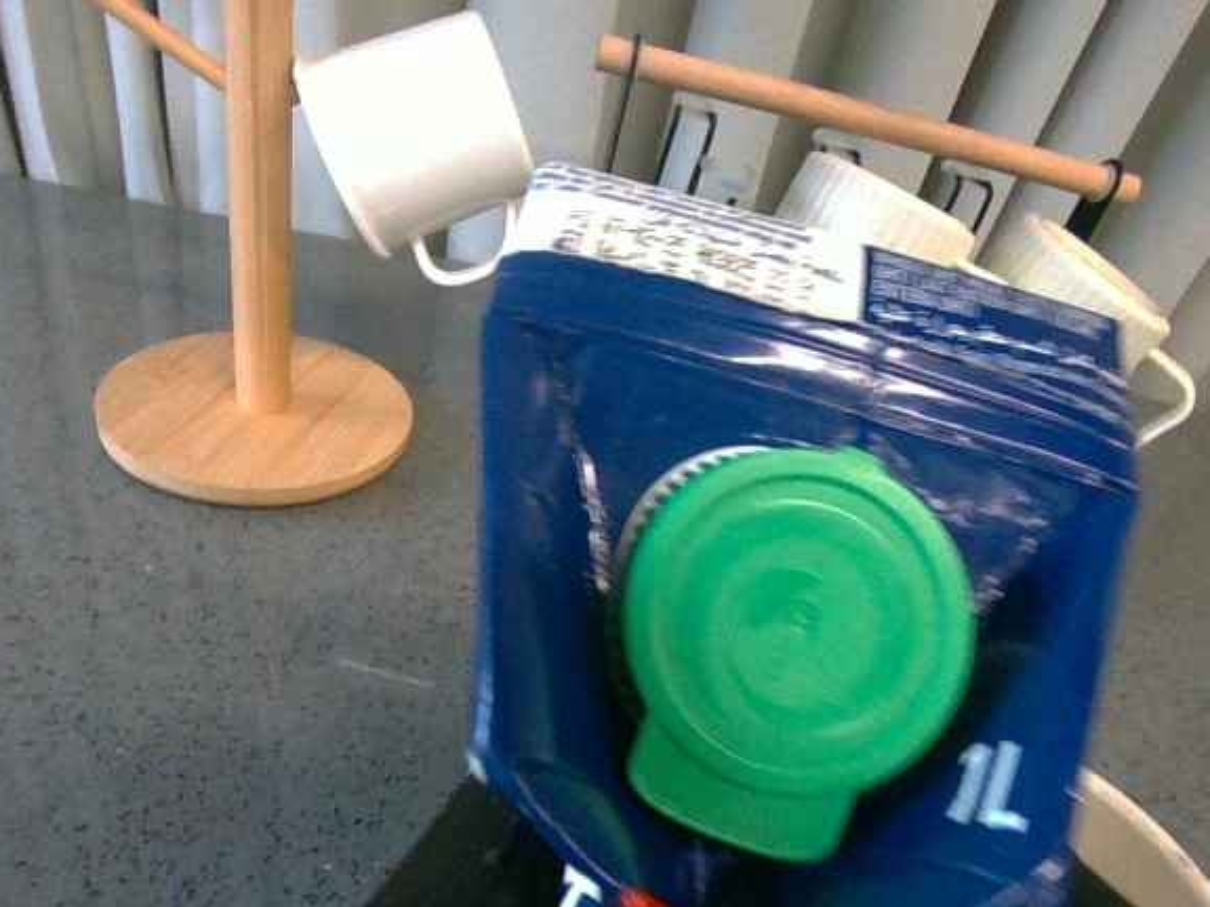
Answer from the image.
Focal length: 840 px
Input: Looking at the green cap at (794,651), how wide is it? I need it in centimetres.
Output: Maybe 2.9 cm.
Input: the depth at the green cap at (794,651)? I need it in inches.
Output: About 2.7 in.
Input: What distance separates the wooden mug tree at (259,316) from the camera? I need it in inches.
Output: I'd say 13.2 in.
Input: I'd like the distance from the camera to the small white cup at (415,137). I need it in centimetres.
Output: Estimated at 28.4 cm.
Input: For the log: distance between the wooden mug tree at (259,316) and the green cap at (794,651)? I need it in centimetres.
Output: Around 32.2 cm.
